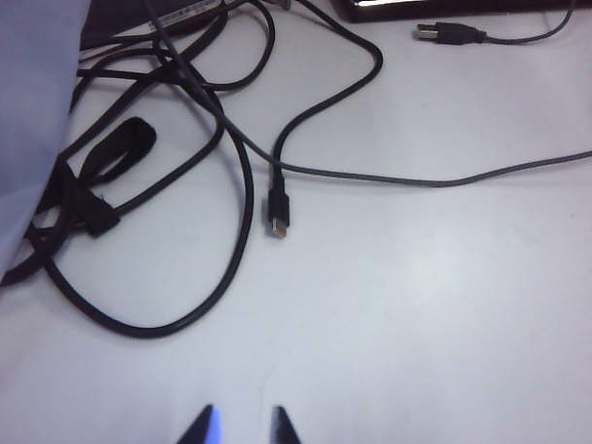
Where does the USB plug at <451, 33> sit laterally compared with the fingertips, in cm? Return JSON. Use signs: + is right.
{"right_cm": 11.3}

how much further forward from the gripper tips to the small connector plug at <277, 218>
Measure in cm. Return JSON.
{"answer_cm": 10.7}

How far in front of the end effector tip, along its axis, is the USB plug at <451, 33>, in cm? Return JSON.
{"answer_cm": 25.3}

